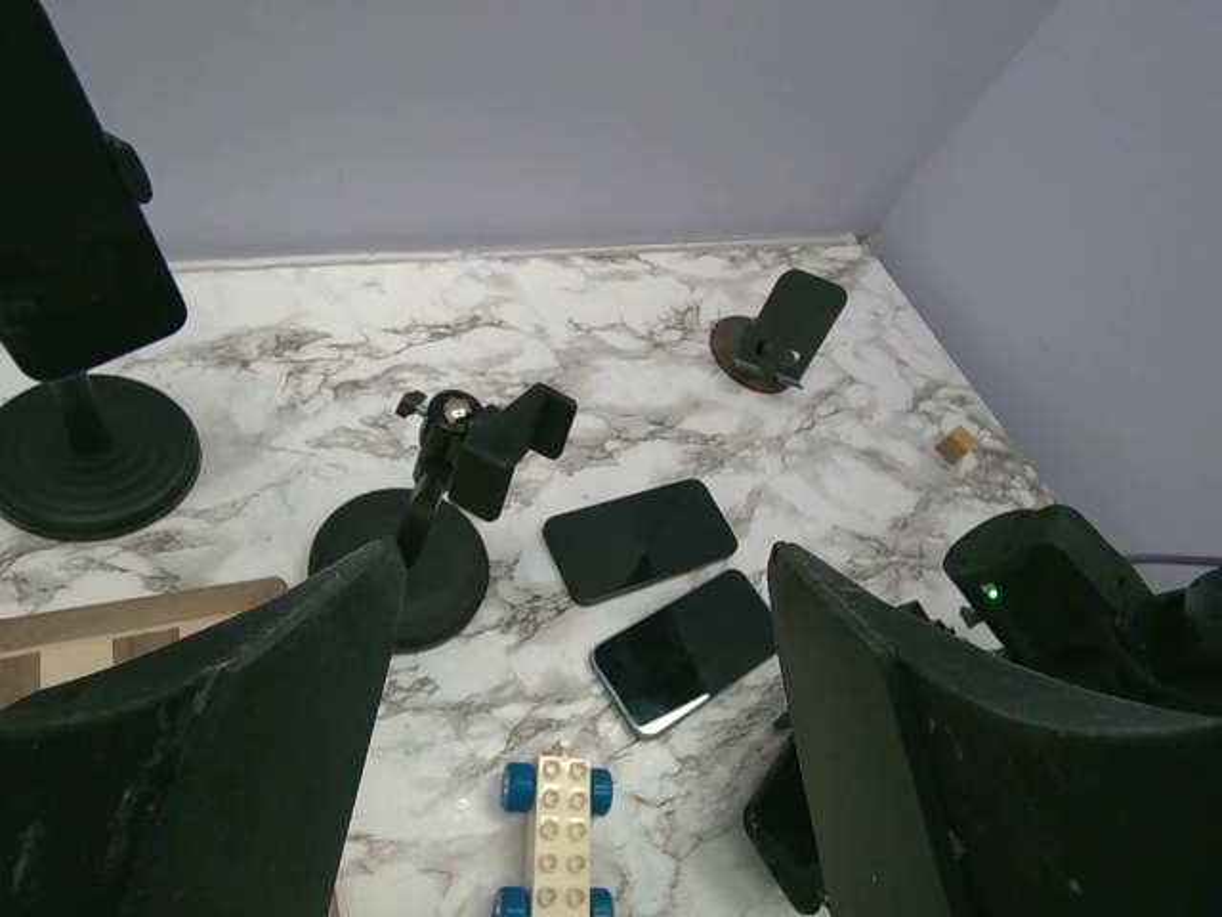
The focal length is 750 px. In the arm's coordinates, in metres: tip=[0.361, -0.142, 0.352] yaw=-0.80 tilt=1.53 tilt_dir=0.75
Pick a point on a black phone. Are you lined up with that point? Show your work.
Black phone: at (86, 285)
Where the gripper would land if lowered vertically: (381, 855)
Error right in the image: about -0.179 m
Error up in the image: about 0.178 m
Image right, in the arm's axes = (cos(yaw), sin(yaw)) = (cos(-0.80), sin(-0.80)) = (0.697, -0.717)
Image up, in the arm's axes = (-sin(yaw), cos(yaw)) = (0.717, 0.697)
Move = error right * image right + error up * image up = -0.179 * (0.697, -0.717) + 0.178 * (0.717, 0.697) = (0.003, 0.252) m
Goal = tip + move = (0.361, -0.142) + (0.003, 0.252) = (0.364, 0.110) m
Distance to move = sqrt(0.003^2 + 0.252^2) = 0.252 m
Lined up (within 0.02 m)? 0.252 >= 0.02, so no
